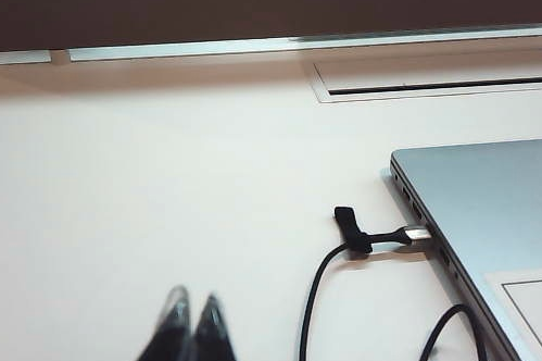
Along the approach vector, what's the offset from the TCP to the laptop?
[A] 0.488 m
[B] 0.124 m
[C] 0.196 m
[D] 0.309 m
C
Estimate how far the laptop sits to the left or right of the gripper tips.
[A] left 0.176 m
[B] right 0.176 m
B
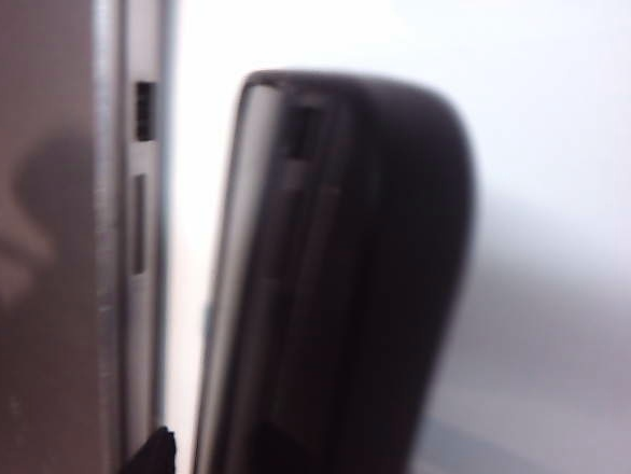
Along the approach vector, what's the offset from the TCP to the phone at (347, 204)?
0.022 m
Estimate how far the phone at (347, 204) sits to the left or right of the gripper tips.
right 0.019 m
